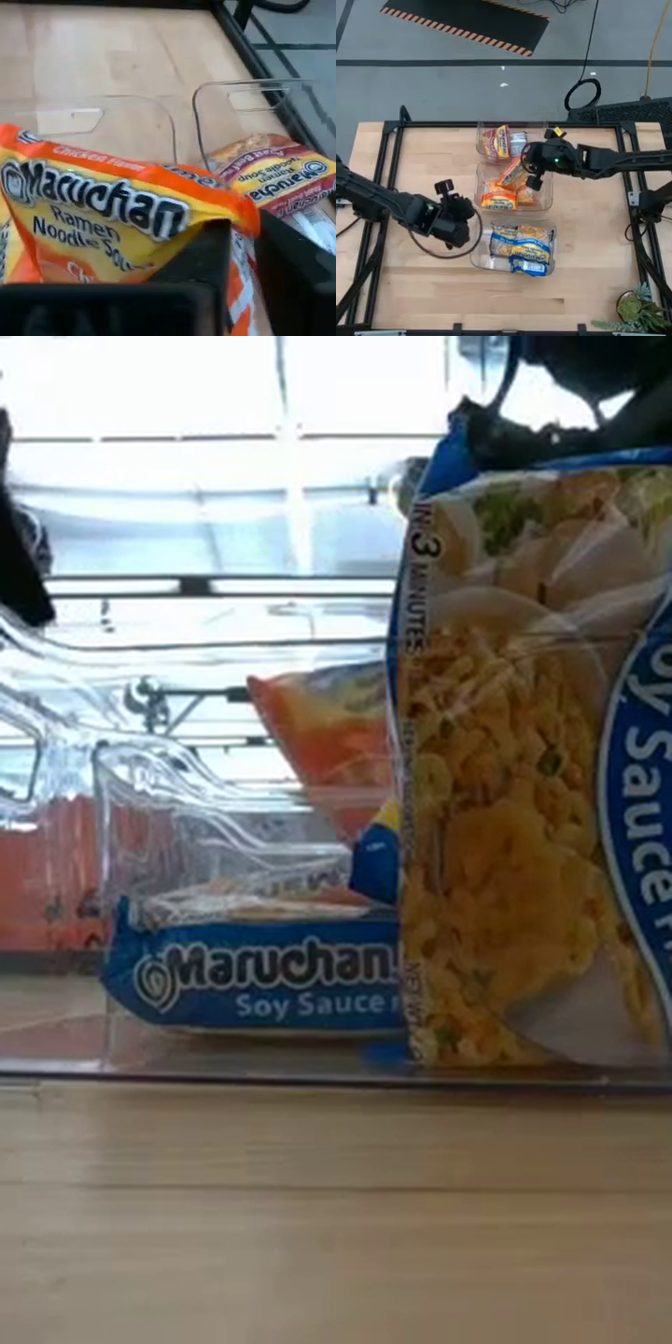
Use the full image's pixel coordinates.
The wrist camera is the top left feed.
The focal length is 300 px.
**Question:** What's the hand-relative offset to the orange Maruchan packet at pixel <97, 210>? Use m.
**Answer:** 0.049 left; 0.007 up; 0.005 back

